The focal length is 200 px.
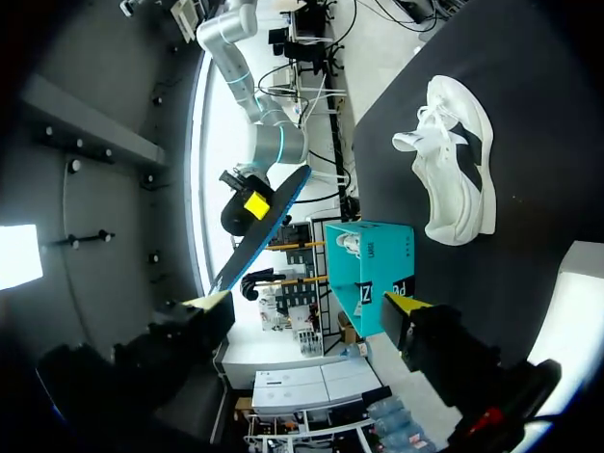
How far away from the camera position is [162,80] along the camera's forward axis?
239.5 cm

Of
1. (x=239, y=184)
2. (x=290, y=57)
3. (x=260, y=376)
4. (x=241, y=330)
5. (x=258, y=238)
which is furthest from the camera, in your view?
(x=241, y=330)

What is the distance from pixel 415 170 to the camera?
0.266 meters

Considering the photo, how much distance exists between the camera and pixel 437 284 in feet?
1.220

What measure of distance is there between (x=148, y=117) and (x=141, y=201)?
146.7 cm

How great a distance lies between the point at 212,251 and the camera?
10.816 ft

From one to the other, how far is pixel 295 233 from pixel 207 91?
3225 mm

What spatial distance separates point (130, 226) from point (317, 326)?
3366 millimetres

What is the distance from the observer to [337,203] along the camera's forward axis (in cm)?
332.1

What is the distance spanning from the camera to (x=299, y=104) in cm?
265.7

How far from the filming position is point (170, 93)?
2600 mm

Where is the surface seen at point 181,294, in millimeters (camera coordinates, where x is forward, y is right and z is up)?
(3029, -2159, -1221)

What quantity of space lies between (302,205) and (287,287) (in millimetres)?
1315

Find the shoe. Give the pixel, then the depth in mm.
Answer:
(455,174), 205 mm

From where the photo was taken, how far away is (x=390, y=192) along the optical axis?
0.569 meters

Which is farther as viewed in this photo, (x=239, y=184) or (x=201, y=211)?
(x=201, y=211)

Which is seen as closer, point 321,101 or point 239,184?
point 239,184

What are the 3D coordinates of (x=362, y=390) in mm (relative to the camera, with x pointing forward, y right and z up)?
(2046, 832, -2301)

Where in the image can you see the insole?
(267, 229)
